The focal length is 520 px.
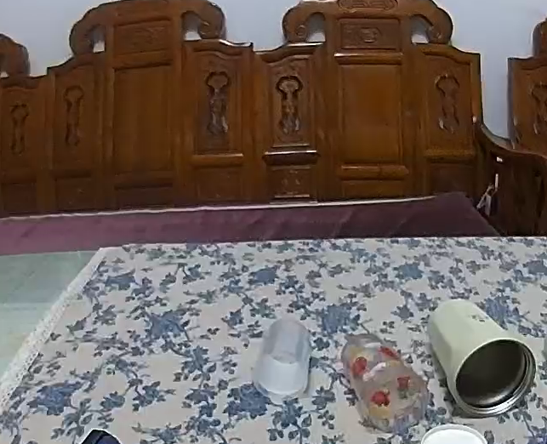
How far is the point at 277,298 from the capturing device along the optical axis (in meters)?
0.761

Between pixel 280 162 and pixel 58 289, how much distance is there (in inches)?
35.66

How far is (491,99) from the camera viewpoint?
5.189 ft

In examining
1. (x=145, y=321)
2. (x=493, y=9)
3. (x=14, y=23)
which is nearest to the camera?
(x=145, y=321)

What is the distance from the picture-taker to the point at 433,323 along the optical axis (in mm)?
570

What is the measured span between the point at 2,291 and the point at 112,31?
105.7 cm

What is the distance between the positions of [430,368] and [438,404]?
0.219 feet

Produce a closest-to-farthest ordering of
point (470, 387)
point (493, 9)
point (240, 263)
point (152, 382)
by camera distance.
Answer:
point (470, 387), point (152, 382), point (240, 263), point (493, 9)

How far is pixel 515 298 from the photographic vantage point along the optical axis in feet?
2.340

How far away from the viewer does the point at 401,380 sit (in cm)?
46.1

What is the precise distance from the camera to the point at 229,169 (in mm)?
1606

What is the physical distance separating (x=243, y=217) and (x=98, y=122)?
0.613 m

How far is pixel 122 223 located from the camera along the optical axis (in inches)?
58.51

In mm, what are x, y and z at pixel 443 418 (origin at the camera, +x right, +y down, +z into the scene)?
(171, 198, 483)

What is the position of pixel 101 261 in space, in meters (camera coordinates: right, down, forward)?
(-0.316, 0.066, 0.923)

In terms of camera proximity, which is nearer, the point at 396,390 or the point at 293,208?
the point at 396,390

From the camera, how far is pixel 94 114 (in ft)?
5.350

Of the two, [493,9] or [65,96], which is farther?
[65,96]

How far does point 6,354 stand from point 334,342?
1.484ft

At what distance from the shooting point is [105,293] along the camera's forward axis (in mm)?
801

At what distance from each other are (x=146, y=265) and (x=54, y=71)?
3.555 ft

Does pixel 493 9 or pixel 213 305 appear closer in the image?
pixel 213 305

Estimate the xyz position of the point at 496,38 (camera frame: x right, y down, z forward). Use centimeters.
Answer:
(70.3, -61.8, 152.4)
